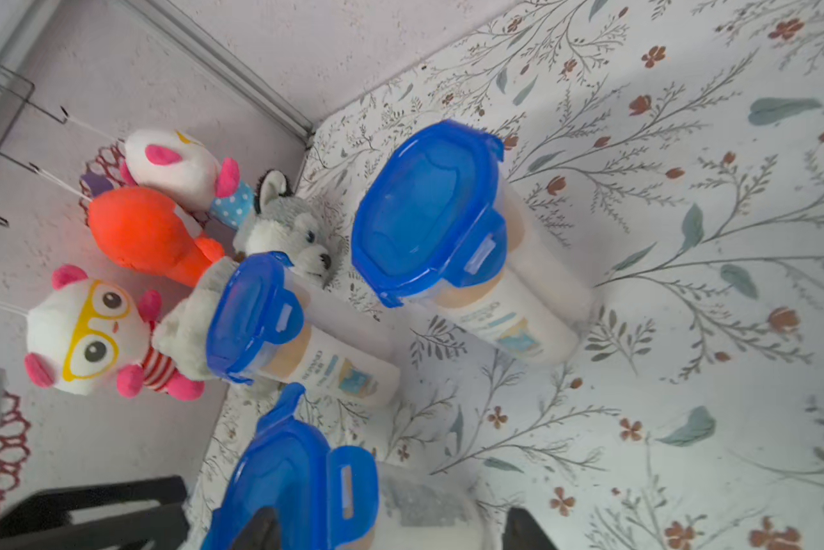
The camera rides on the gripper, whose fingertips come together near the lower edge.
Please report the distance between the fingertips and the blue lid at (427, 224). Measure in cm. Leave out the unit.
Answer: 12.6
